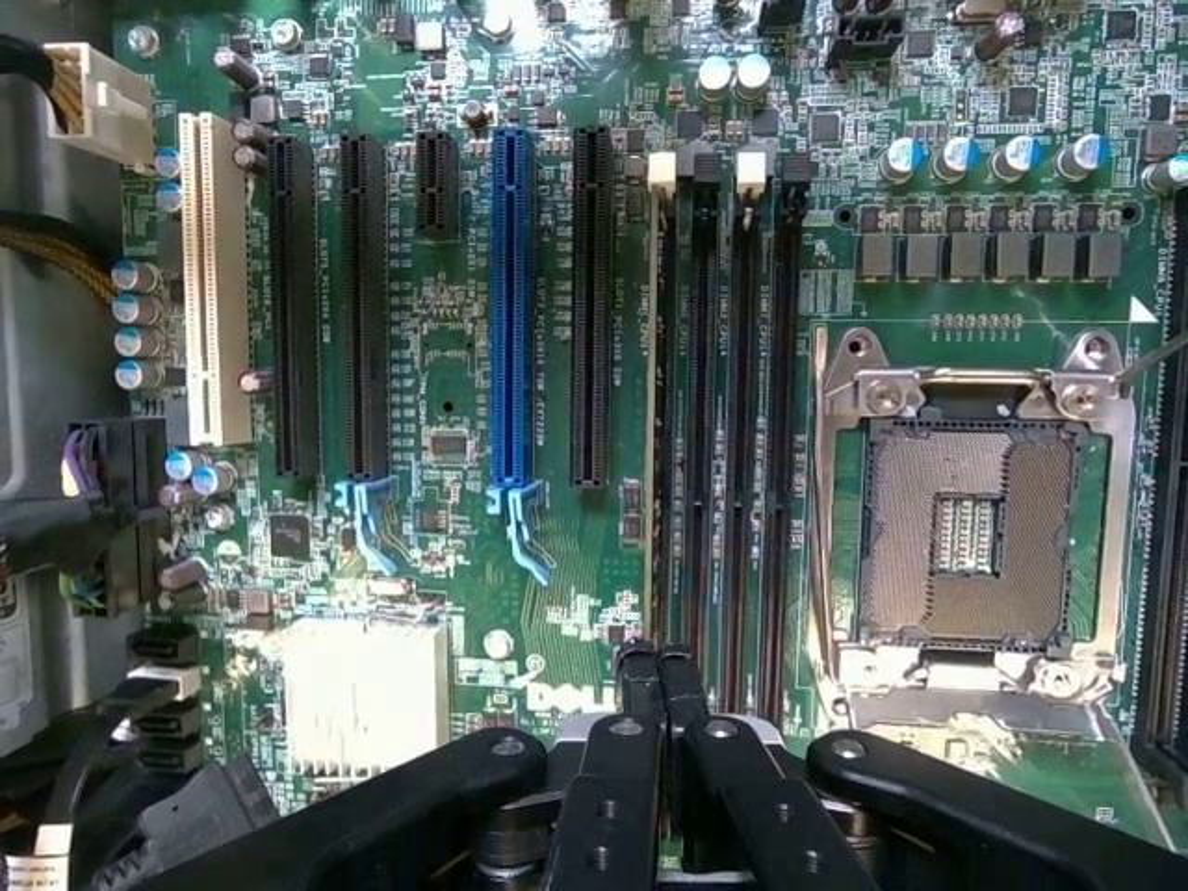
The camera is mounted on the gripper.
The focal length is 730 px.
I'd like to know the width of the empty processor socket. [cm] 4.8
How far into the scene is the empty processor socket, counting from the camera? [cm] 18.3
